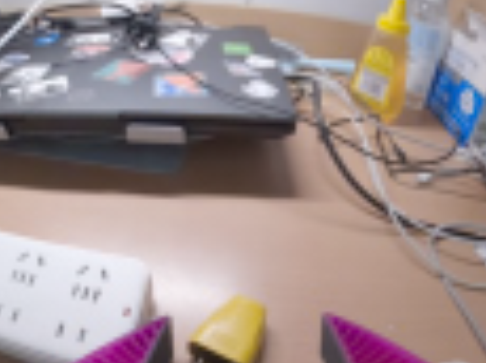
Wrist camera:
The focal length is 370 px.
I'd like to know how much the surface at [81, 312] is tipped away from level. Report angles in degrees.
1
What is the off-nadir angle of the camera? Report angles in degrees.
50
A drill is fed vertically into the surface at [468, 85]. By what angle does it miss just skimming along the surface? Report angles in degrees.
1
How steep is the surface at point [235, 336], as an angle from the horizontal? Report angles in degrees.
6
